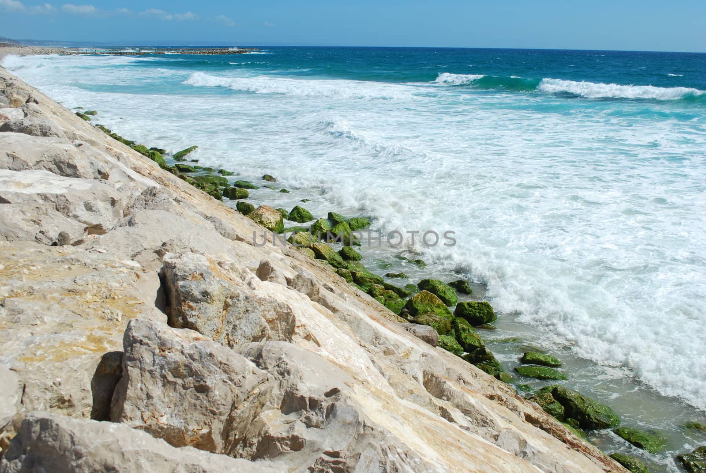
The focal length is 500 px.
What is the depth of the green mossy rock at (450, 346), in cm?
627.7
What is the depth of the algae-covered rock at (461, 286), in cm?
784.8
